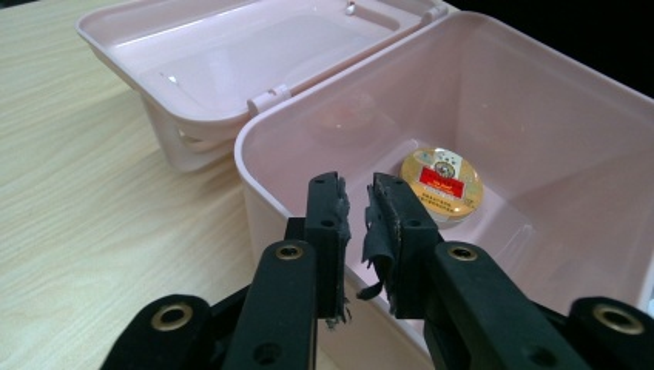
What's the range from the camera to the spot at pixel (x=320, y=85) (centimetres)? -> 16.8 cm
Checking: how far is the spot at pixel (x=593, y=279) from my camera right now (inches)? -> 10.0 in
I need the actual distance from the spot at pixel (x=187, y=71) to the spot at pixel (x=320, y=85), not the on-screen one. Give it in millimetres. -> 105 mm
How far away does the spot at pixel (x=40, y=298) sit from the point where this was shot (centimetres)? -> 20.9 cm
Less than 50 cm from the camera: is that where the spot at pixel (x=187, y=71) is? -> yes
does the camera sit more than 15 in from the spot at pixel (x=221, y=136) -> no
